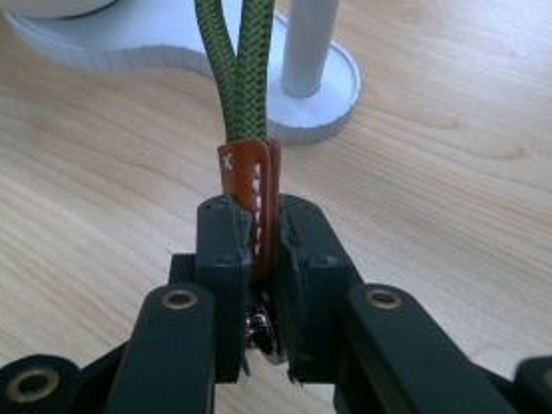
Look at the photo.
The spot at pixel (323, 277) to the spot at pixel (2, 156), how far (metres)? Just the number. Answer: 0.202
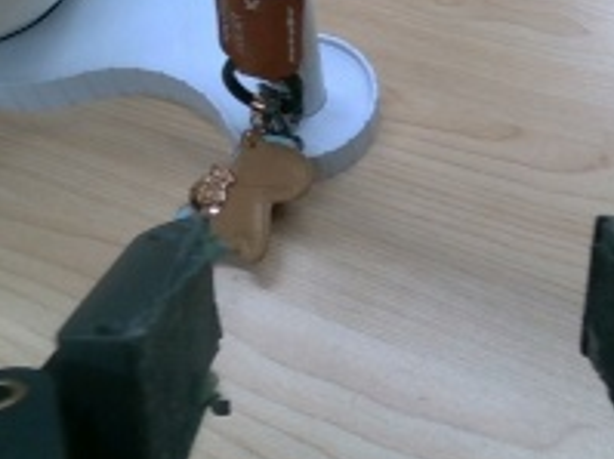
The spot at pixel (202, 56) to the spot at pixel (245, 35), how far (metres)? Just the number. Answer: 0.071
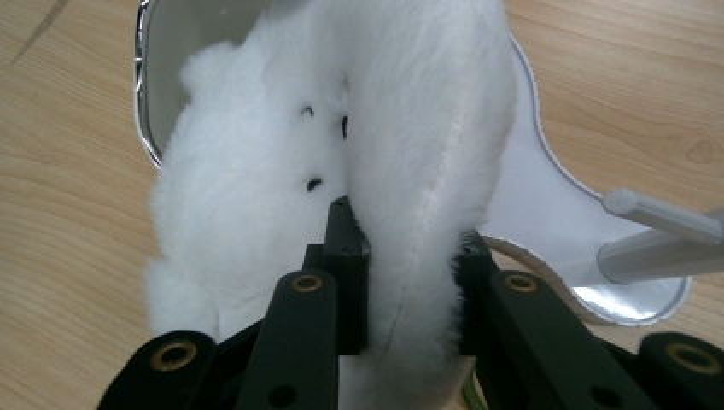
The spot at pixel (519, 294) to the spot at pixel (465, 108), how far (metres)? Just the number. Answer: 0.038
